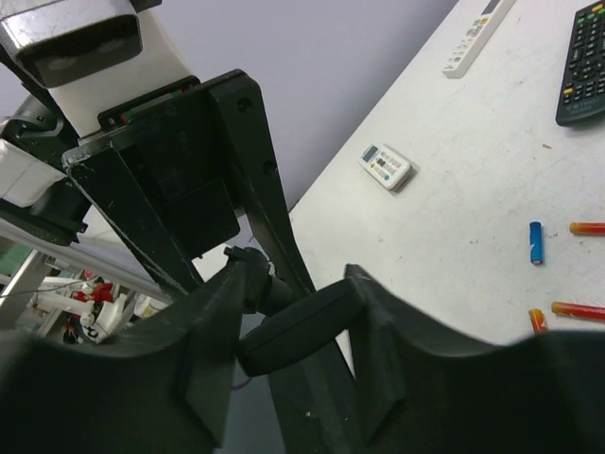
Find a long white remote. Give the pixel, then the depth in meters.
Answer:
[477,38], 0.569 meters

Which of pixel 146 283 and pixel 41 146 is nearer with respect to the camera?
pixel 41 146

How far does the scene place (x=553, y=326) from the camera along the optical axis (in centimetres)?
31.7

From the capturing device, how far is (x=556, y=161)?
38.8 cm

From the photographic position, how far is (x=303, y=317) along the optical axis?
0.317 feet

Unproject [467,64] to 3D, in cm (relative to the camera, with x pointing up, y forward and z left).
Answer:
(25.0, 57.4, -26.0)

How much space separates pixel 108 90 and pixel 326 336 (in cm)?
14.2

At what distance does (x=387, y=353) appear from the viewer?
3.16 inches

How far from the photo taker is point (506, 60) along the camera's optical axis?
520mm

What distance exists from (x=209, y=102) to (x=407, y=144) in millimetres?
488

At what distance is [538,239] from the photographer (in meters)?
0.35

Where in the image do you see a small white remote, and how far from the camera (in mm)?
(388, 165), 578 mm

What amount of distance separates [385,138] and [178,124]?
543 mm

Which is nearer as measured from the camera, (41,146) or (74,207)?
(41,146)

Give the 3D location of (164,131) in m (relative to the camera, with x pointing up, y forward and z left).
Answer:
(0.043, 0.172, 0.063)

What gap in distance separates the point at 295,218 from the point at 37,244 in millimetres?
486

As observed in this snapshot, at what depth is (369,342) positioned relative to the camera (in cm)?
10.0

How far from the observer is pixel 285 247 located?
0.613 ft

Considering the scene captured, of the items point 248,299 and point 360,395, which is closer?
point 360,395
